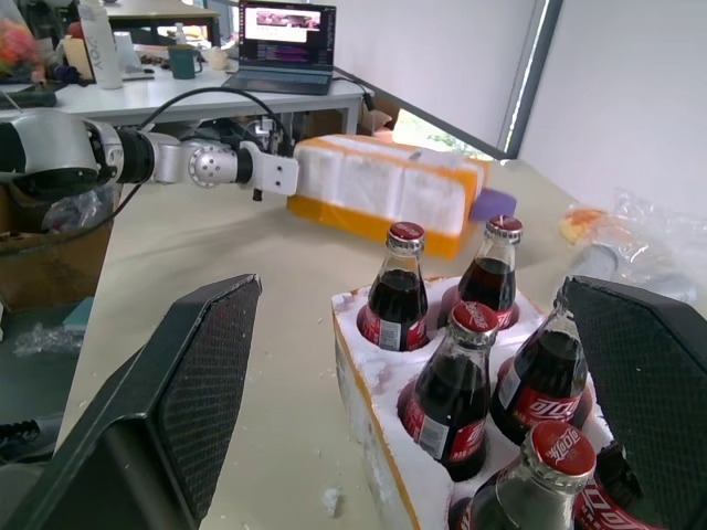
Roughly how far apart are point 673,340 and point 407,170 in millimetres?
521

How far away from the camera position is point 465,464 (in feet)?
0.933

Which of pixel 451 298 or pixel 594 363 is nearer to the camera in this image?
pixel 594 363

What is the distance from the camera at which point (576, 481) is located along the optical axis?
0.178 meters

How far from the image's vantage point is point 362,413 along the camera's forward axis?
1.043ft

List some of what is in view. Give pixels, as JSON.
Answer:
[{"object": "laptop", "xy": [283, 44]}]

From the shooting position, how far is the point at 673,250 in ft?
1.841

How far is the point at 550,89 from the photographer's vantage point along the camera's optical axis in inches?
34.87

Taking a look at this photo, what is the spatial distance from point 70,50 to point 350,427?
1.466 meters

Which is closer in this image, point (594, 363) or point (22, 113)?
point (594, 363)

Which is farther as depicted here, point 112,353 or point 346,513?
point 112,353

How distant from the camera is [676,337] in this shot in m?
0.068

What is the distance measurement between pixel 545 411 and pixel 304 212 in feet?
1.472

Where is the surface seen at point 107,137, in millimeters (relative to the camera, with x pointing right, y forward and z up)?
(-238, 426, 126)

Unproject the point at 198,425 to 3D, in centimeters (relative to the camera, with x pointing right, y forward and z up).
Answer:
(-2.3, 6.7, -2.5)

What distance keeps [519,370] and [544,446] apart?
112mm

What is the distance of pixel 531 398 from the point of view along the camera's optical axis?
28.9 centimetres

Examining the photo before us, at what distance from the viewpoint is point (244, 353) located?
3.53 inches
